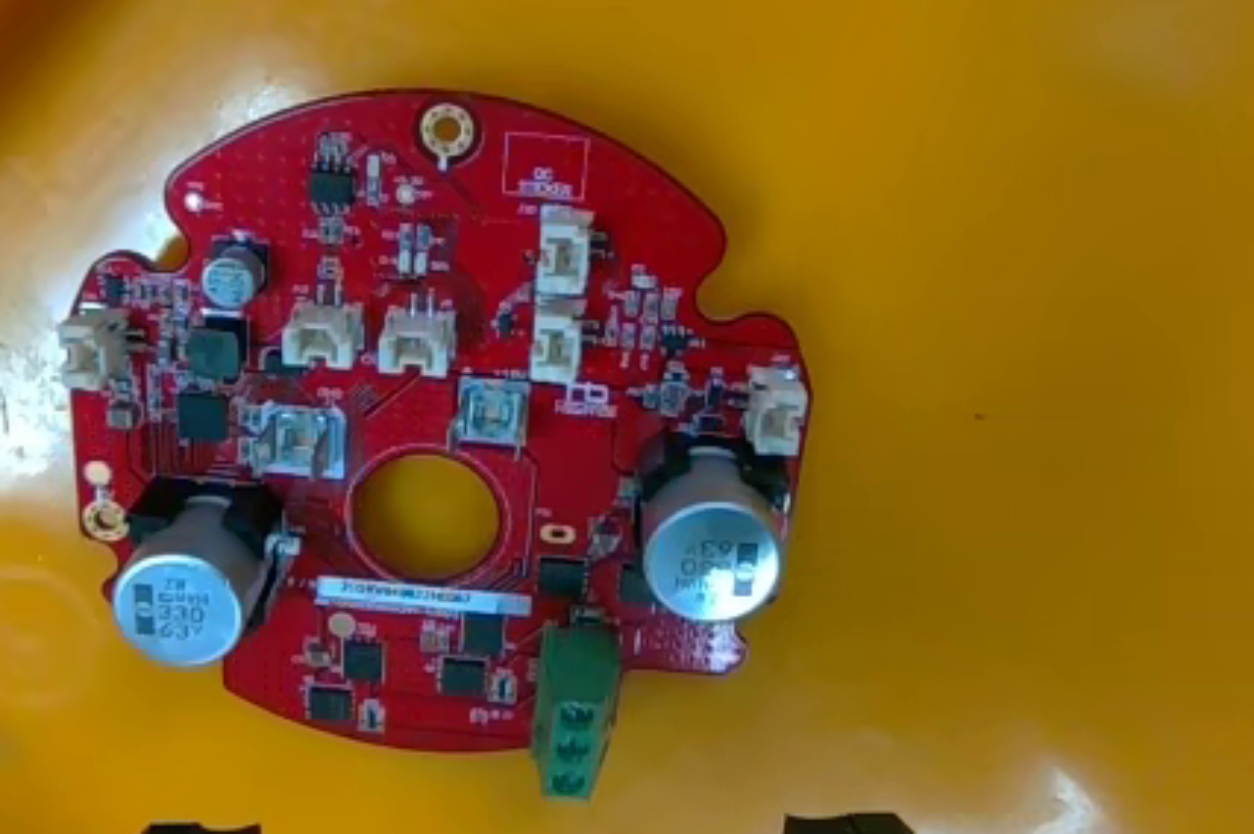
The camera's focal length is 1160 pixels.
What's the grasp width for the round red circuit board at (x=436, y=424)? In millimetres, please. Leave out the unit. 89
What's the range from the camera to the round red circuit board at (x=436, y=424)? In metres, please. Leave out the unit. 0.143
